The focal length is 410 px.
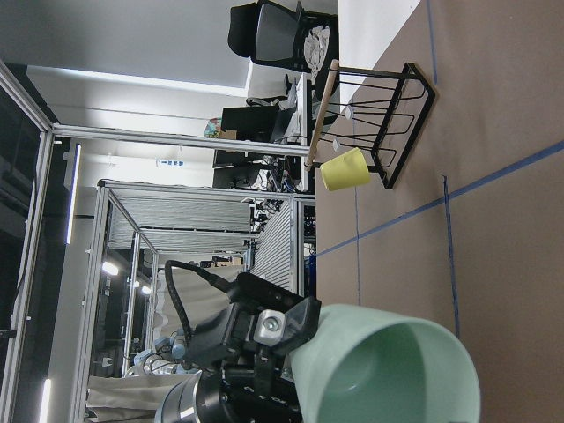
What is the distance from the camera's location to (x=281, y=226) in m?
2.283

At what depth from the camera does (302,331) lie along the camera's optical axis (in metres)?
0.238

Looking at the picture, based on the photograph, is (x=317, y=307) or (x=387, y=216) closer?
(x=317, y=307)

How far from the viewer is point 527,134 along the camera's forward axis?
19.89 inches

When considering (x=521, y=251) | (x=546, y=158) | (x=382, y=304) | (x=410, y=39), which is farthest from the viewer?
(x=382, y=304)

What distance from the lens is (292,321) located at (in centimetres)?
25.0

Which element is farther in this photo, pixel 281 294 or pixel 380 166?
pixel 380 166

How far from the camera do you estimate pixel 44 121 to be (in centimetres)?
127.4

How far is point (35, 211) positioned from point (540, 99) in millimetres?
1360

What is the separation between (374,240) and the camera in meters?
0.954

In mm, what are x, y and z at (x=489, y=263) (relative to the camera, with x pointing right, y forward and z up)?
(285, 563, -74)

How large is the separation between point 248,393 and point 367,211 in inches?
29.36

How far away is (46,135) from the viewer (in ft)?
4.345

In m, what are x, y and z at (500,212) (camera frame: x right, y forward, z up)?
(0.291, 0.544, -0.004)

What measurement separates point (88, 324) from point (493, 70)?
6.065 feet

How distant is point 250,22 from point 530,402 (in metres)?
3.107

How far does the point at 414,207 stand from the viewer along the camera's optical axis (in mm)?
774

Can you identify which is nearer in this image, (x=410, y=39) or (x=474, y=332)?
(x=474, y=332)

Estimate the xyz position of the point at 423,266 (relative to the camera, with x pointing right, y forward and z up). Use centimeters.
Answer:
(25.2, 73.2, -10.1)

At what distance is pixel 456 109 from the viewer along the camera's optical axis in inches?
25.77

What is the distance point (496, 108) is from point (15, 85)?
46.52 inches

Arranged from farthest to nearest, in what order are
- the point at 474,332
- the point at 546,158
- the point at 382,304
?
the point at 382,304 → the point at 474,332 → the point at 546,158

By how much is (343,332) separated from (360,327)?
0.035ft
